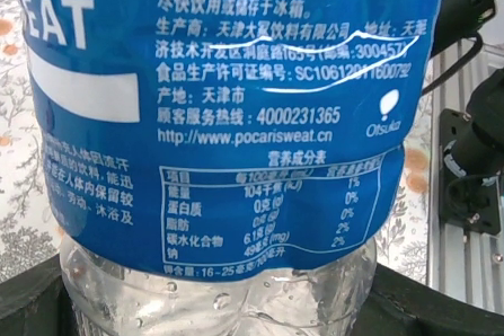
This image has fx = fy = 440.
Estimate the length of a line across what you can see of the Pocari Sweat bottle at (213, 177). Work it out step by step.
True size ≈ 5.7 cm
Edges: (46, 177), (398, 177)
Size in pixels = 398 - 46 = 352 px
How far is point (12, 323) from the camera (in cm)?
7.4
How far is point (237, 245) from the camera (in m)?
0.063
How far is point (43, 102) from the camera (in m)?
0.063
